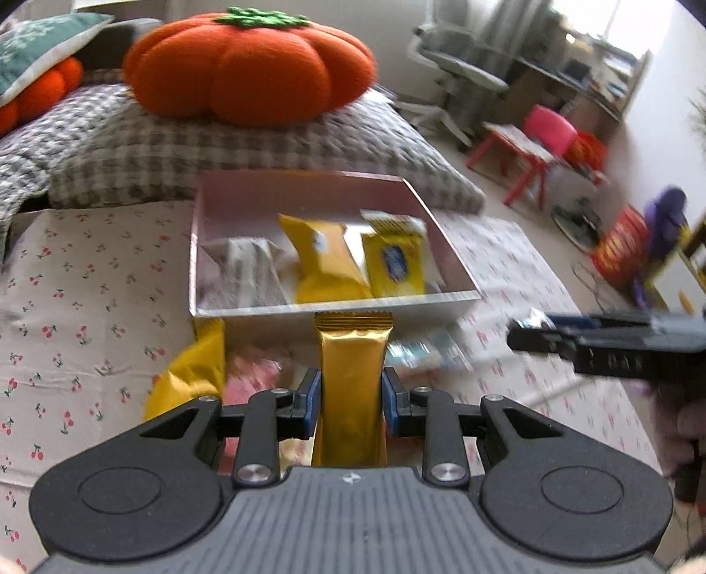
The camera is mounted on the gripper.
depth at the point at <238, 104> = 0.300 m
the point at <157, 66> to the point at <238, 104> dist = 0.121 m
the point at <172, 310> compared to the point at <335, 56>, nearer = the point at <172, 310>
depth to the point at <580, 430> = 0.276 m
the point at <540, 100> vs the point at <157, 66> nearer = the point at <157, 66>
the point at <548, 55> depth from viewpoint = 1.558 m
